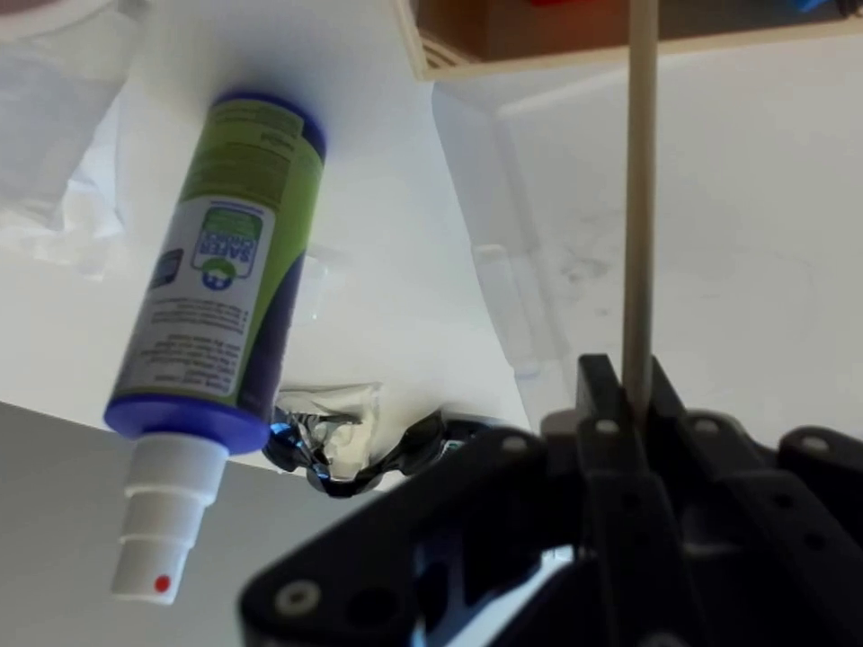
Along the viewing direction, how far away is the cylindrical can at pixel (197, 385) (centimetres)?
~21 centimetres.
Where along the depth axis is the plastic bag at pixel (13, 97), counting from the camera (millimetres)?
~252 millimetres.
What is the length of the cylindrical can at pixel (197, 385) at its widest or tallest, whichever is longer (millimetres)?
~188 millimetres.
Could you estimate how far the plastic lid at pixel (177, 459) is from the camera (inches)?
~8 inches.
